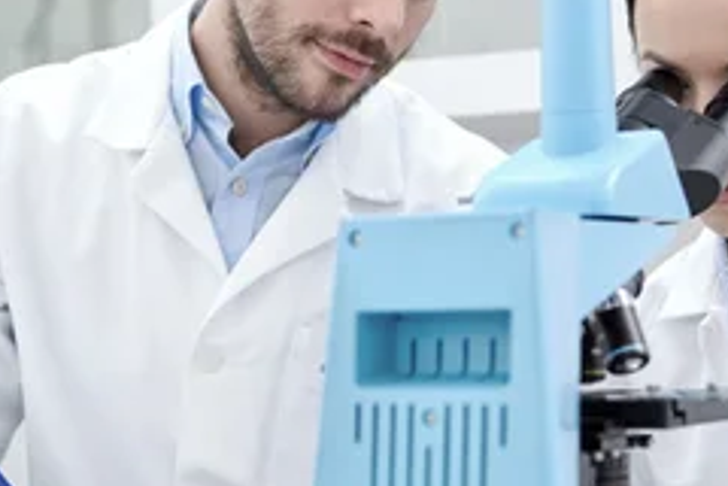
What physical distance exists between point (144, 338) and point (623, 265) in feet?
2.82

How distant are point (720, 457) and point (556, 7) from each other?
0.64 metres

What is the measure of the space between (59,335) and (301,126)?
13.8 inches

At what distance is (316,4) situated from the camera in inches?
61.9

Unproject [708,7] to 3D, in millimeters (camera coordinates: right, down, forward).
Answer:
(302, -206, 1298)

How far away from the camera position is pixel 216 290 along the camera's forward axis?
5.22 ft

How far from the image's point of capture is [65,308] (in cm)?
164

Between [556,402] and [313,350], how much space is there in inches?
32.0

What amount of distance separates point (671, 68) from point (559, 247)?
59 centimetres

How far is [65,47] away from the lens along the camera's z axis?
2.57 m

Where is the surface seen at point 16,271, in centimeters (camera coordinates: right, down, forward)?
(-38, 3, 165)

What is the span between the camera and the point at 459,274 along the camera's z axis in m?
0.78

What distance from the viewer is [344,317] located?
2.66ft

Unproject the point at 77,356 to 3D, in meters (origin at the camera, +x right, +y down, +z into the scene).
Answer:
(-0.31, 0.12, 1.63)

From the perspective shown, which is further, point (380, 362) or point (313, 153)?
point (313, 153)

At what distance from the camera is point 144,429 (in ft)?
5.25

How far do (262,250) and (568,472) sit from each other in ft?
2.72

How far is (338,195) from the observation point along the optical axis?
1597 mm

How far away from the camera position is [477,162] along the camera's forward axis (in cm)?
172

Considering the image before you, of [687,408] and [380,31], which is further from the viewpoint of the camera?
[380,31]

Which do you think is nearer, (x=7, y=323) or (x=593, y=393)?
(x=593, y=393)
